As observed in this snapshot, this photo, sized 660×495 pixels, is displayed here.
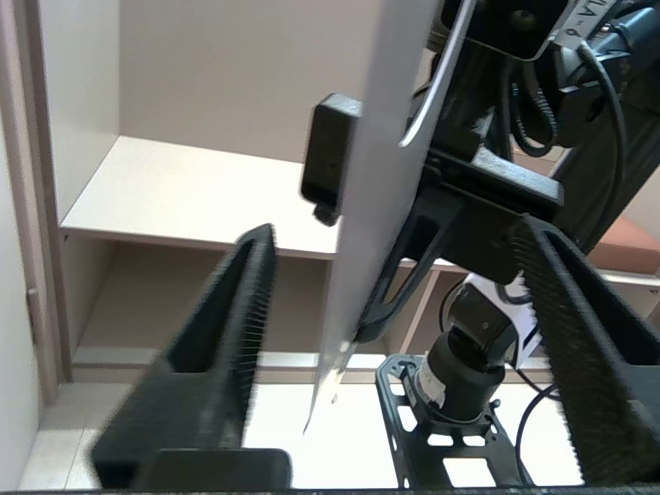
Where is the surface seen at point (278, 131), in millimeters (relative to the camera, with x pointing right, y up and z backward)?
(-143, 324, -1263)

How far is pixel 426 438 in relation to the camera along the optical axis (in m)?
0.467

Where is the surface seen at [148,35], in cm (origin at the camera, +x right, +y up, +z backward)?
(-43.9, 51.4, -110.9)

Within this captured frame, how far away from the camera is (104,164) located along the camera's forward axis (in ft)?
3.510

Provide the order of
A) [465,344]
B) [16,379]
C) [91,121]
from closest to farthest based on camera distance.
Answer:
[465,344] → [16,379] → [91,121]

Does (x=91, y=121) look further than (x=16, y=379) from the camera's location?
Yes

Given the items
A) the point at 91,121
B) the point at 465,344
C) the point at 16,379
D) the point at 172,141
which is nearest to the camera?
the point at 465,344

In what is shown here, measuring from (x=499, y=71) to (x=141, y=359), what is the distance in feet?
3.452

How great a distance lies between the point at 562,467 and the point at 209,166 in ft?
3.959

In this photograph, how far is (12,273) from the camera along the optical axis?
2.398 ft

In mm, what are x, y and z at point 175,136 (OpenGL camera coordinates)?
(-417, 302, -1241)

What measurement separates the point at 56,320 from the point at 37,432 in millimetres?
227

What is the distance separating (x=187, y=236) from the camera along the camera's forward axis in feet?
2.959

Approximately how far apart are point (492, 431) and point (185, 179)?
34.81 inches

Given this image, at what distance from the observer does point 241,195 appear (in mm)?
1086

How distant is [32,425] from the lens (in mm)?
882

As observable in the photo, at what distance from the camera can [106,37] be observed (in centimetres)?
100.4

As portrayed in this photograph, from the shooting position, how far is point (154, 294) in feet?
4.087

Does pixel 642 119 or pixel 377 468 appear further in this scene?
pixel 377 468

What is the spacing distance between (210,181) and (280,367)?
0.486m

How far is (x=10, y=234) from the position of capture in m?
0.713

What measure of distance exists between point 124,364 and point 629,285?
4.337ft
